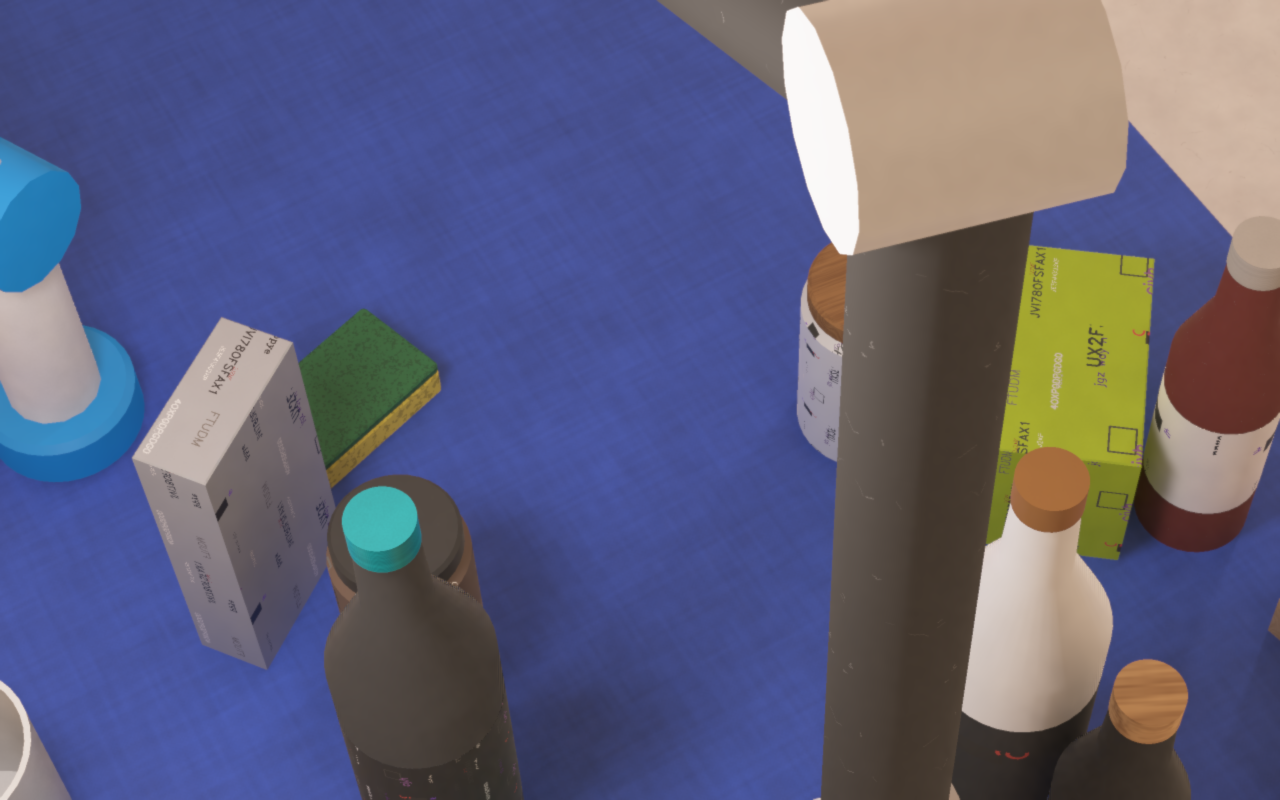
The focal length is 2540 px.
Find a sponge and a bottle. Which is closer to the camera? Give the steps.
Sponge: at (363, 389), depth ≈ 137.5 cm
Bottle: at (416, 669), depth ≈ 106.6 cm
Comparison: 106.6 < 137.5
Closer to the camera: bottle
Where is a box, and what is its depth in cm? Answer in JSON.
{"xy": [1080, 383], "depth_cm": 128.0}
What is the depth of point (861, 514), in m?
0.828
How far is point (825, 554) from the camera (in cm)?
133.9
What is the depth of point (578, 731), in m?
1.287
